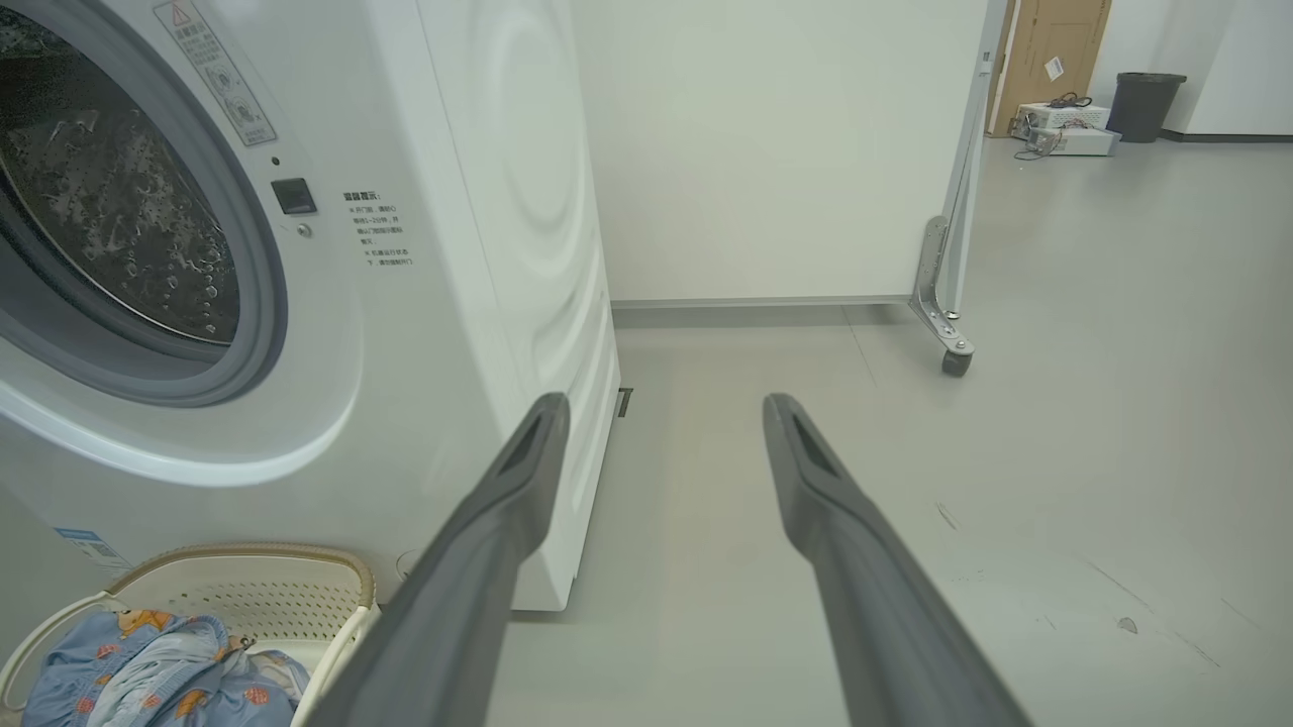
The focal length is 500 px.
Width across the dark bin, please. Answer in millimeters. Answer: 213 millimetres
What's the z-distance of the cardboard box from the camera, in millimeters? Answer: 2091 millimetres
